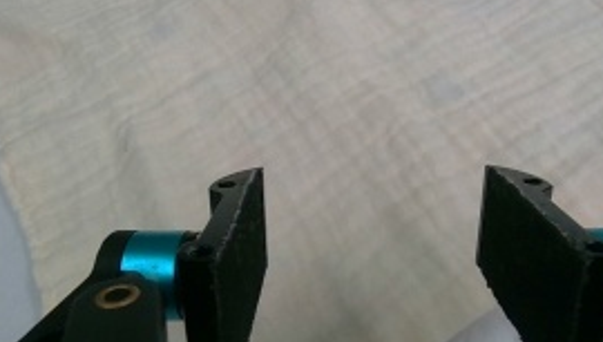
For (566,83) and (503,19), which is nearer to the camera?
(566,83)

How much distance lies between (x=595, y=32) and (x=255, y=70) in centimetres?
12.9

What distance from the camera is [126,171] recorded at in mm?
170

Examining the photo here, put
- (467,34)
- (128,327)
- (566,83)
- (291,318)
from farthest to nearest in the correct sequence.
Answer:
1. (467,34)
2. (566,83)
3. (291,318)
4. (128,327)

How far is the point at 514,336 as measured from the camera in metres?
0.120

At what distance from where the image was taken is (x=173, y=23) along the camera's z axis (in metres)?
0.215

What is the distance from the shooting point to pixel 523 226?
8.2 centimetres

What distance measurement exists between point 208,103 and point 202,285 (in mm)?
123

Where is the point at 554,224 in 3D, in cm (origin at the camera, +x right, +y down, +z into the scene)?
(4.0, 0.8, 7.4)

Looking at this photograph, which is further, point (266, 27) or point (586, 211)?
point (266, 27)

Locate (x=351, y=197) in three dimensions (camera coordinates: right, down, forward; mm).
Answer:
(16, 8, 150)

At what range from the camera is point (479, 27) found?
0.614 ft

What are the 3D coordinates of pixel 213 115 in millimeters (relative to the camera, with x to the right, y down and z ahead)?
(-32, -20, 180)

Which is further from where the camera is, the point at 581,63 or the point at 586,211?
the point at 581,63

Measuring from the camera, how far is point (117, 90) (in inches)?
7.67

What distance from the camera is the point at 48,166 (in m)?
0.177

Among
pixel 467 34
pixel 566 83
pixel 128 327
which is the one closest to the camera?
pixel 128 327

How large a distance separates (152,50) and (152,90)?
0.96 inches

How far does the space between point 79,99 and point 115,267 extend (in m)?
0.139

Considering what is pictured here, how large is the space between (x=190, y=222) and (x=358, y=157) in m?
0.057

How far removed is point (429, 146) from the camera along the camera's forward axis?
0.158m

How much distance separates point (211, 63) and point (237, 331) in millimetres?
140

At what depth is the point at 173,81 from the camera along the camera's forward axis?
7.62 inches
